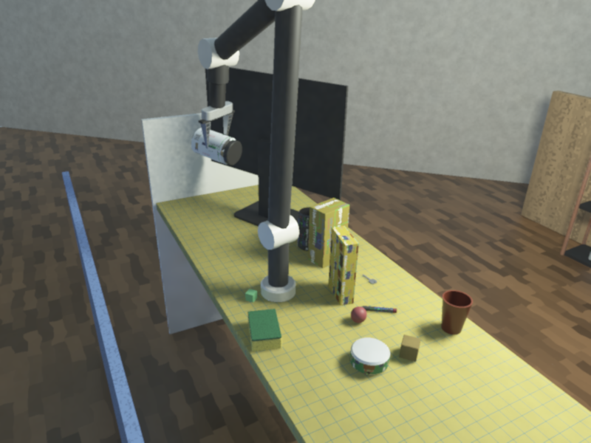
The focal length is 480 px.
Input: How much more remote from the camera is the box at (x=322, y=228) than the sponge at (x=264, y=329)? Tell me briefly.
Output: Depth difference is 25 centimeters.
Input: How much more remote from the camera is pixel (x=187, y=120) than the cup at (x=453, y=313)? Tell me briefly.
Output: Depth difference is 59 centimeters.
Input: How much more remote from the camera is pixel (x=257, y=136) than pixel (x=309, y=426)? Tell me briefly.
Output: Depth difference is 68 centimeters.
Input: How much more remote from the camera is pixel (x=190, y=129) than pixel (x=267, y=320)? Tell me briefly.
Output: Depth difference is 60 centimeters.
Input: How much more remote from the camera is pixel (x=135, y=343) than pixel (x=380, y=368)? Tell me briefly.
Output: Depth difference is 98 centimeters.
